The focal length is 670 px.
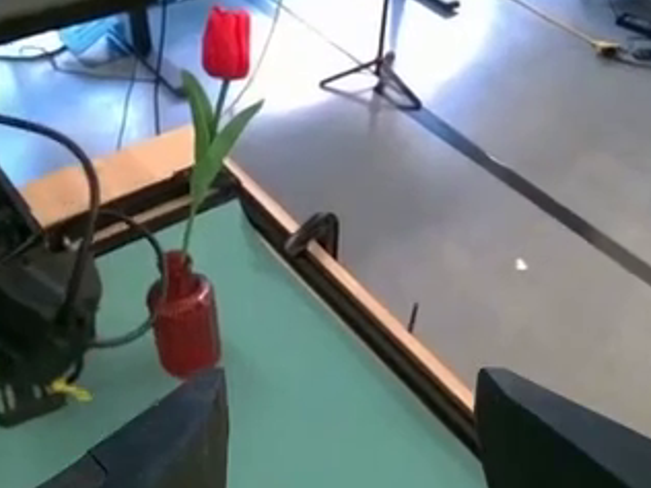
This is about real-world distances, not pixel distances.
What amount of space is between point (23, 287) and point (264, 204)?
38.1cm

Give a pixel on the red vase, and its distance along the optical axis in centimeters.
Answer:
(184, 314), 56.7 centimeters

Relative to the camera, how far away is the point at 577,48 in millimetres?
3045

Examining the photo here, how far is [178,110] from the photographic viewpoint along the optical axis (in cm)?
254.1

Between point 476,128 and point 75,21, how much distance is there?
6.094 ft

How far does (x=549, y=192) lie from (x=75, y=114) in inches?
67.89

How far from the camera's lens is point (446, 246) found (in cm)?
205.6

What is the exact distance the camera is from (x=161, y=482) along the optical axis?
0.215ft

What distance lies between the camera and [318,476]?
55.2 centimetres

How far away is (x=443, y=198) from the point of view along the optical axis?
2225 millimetres

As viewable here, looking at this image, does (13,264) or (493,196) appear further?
(493,196)

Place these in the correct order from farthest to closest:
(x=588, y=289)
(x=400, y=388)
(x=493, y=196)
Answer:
(x=493, y=196) → (x=588, y=289) → (x=400, y=388)

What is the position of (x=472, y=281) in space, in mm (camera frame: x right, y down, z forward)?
(426, 110, 1956)

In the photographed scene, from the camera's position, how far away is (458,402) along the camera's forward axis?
0.598 metres

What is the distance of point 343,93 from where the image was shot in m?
2.694

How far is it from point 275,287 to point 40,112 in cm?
212.3

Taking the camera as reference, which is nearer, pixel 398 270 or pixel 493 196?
pixel 398 270

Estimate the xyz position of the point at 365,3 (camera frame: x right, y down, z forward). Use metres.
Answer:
(0.190, -1.161, 3.305)
